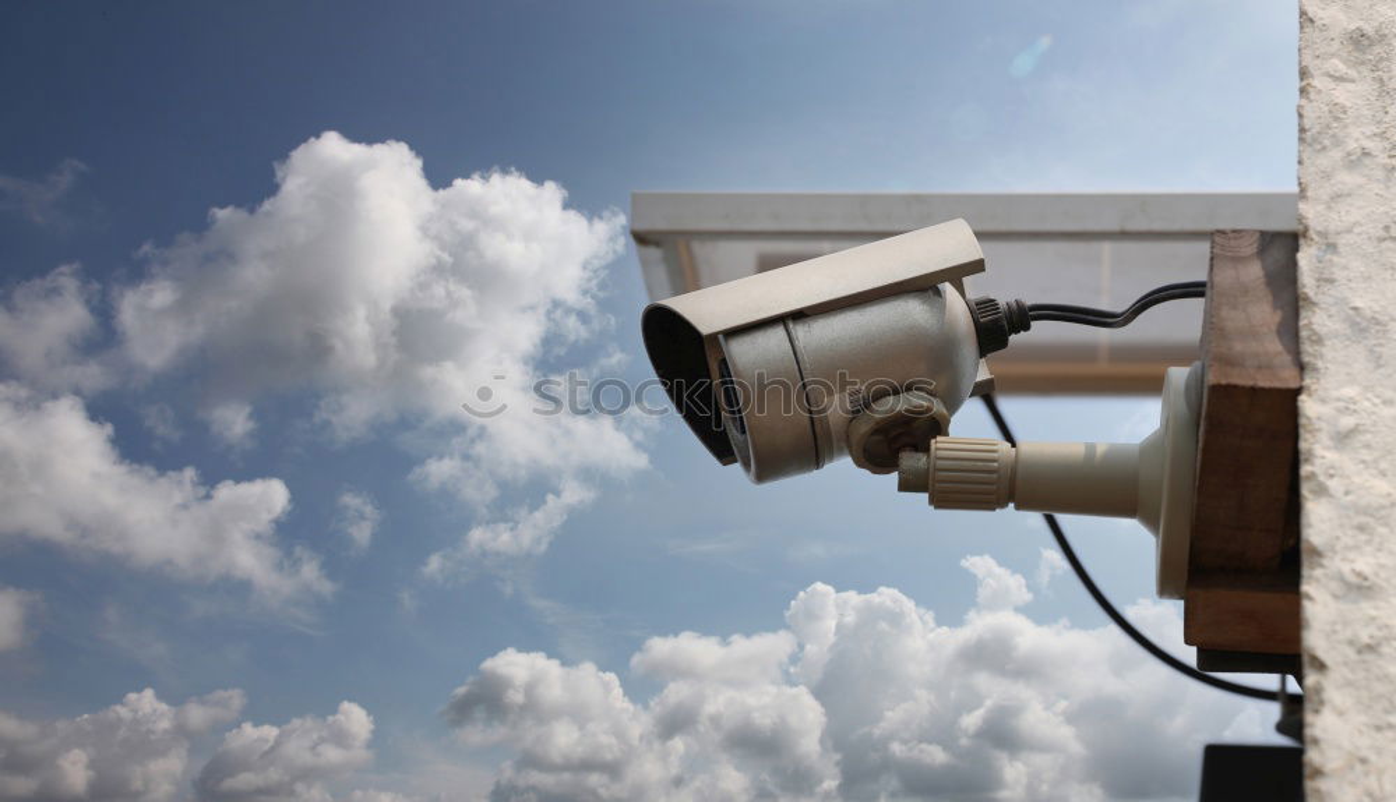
The depth of the cctv camera is 81.5cm.
The camera is separated from the weathered wood located at (1247, 454) by 66.4cm.
In terms of distance to the camera, between point (1343, 663) and point (927, 420) the larger belongs to point (927, 420).
In camera coordinates, point (856, 381) has a depth of 82.3cm.
As far as I can tell, point (808, 435) is 83.1cm from the camera.
